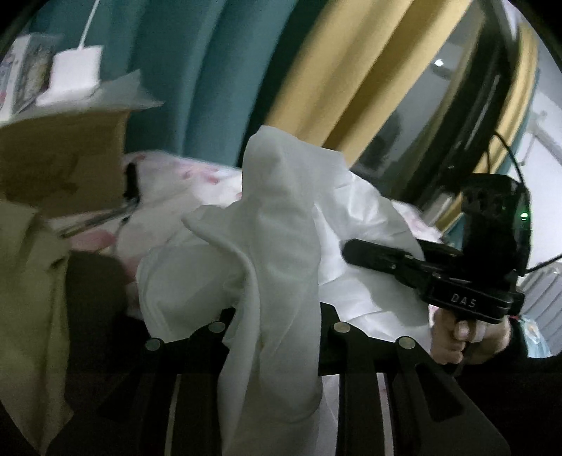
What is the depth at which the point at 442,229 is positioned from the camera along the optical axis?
0.976m

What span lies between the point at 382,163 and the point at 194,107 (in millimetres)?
925

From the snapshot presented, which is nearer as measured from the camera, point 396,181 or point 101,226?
point 101,226

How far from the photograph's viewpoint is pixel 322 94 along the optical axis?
33.2cm

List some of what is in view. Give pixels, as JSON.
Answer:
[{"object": "white garment", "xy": [278, 246]}]

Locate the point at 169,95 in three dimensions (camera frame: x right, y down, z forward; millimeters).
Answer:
(-169, -208, 257)

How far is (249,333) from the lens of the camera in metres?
0.081

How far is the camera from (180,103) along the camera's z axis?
0.893 feet

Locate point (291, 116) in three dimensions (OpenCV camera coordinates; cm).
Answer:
(2.1, -20.5, 35.5)

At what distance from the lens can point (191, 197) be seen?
0.987 ft

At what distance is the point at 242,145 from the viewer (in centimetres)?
39.6

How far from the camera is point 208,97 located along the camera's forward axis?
0.944 feet

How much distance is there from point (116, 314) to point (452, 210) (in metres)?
1.353

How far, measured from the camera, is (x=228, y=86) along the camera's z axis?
0.285 metres

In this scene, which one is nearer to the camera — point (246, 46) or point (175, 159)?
point (246, 46)

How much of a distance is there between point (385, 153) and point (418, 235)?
19.94 inches

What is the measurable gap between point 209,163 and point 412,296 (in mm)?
385

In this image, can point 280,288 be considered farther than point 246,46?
No
